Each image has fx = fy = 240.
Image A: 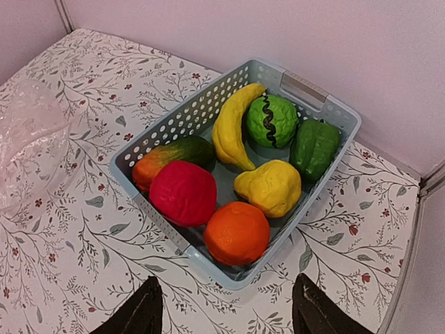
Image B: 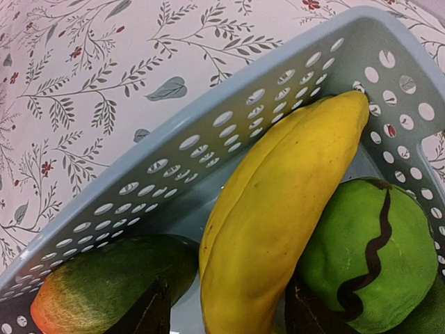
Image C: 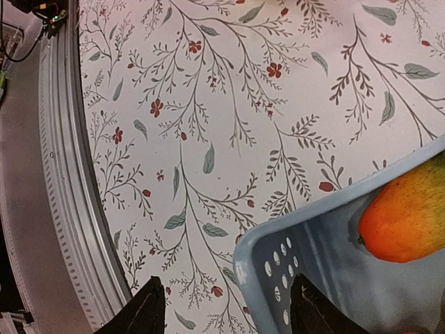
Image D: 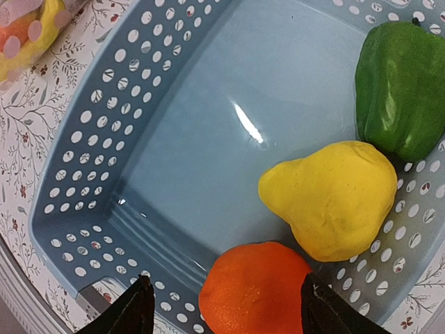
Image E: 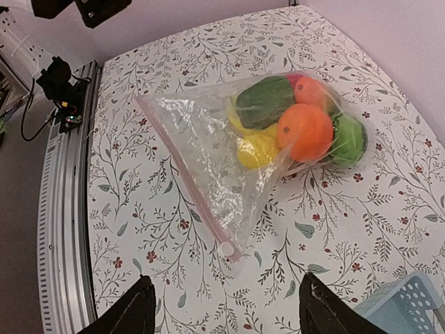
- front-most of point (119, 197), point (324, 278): point (324, 278)
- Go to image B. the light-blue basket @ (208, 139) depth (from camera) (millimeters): 94
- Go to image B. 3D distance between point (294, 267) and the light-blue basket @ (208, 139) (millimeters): 60
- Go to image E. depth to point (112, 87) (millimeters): 569
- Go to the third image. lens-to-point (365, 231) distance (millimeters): 109
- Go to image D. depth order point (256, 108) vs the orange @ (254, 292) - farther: point (256, 108)
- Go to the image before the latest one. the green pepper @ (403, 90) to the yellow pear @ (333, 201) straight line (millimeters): 75
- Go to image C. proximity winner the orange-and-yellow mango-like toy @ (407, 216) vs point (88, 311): orange-and-yellow mango-like toy @ (407, 216)
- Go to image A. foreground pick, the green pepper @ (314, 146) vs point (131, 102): green pepper @ (314, 146)
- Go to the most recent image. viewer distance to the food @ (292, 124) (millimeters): 274
